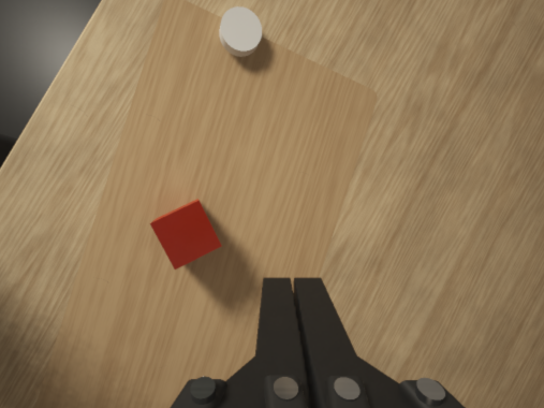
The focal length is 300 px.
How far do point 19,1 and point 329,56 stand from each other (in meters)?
1.182

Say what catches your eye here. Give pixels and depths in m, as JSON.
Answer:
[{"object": "block", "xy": [186, 234], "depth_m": 0.248}, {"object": "cap", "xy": [240, 31], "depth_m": 0.285}]

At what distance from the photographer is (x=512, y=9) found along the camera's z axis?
384mm

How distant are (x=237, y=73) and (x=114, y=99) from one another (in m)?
0.119

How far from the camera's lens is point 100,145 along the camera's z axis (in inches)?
10.51

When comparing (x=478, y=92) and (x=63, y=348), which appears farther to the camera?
(x=478, y=92)

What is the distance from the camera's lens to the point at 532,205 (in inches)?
16.17

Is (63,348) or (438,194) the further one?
(438,194)

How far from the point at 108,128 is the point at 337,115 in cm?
23.0

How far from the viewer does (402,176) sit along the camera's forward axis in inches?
13.98

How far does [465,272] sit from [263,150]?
301 mm

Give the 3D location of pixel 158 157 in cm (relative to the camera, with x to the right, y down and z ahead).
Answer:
(-11.0, -4.5, 28.1)

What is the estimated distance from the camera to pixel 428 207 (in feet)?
1.204

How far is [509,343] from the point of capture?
0.413 meters

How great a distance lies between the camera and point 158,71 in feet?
0.911

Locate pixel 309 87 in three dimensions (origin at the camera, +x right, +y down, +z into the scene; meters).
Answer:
(0.039, -0.122, 0.319)

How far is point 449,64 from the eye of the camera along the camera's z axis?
364 millimetres
